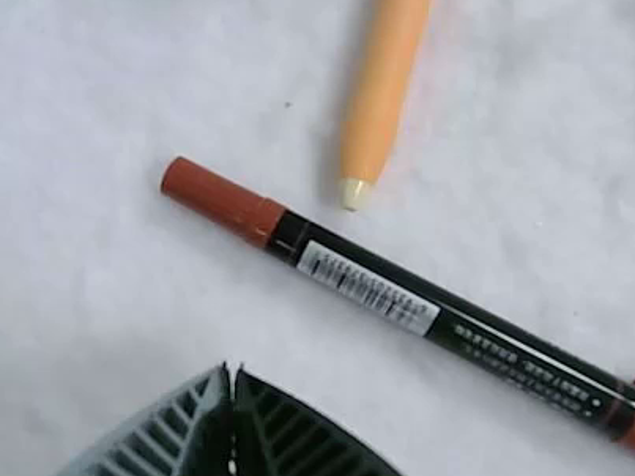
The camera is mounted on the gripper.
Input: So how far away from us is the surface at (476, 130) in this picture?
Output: About 16.9 cm.
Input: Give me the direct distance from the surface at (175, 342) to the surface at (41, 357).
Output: About 3.1 cm.
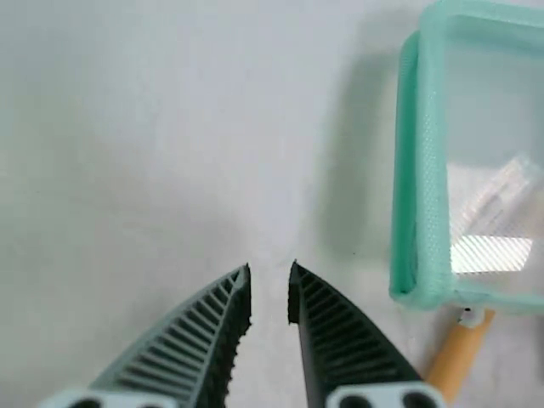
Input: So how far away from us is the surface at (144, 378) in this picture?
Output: About 8.8 cm.
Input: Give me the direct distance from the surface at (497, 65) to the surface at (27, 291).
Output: About 26.9 cm.
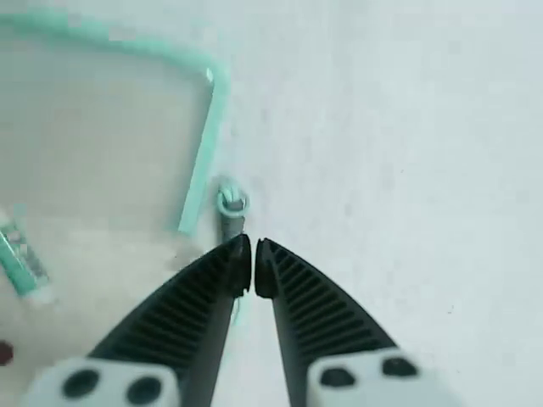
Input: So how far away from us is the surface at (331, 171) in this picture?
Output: About 28.4 cm.
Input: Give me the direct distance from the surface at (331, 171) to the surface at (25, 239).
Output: About 22.4 cm.
